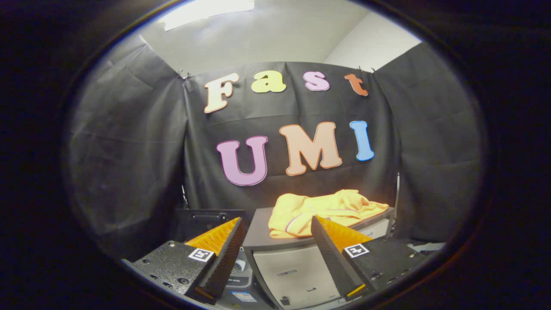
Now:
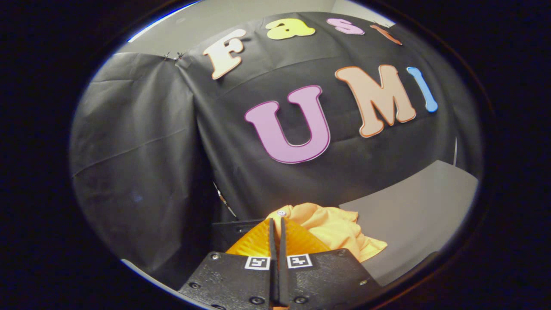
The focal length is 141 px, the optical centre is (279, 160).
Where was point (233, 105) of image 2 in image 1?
[211, 136]
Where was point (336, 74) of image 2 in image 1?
[280, 130]
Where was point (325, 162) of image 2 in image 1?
[262, 188]
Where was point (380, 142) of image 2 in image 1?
[306, 179]
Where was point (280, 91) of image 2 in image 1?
[243, 135]
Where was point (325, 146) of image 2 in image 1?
[262, 178]
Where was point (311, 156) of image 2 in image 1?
[252, 182]
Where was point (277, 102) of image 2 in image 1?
[238, 142]
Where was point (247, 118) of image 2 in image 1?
[217, 148]
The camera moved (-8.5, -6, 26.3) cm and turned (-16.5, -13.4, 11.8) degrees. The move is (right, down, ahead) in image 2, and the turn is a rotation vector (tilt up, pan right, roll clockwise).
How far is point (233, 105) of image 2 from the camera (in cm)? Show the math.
Match in image 1: (211, 136)
Lens distortion: too large to triangulate
Estimated depth ~ 51.7 cm
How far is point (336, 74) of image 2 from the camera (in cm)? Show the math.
Match in image 1: (280, 130)
Lens distortion: too large to triangulate
Estimated depth ~ 38.2 cm
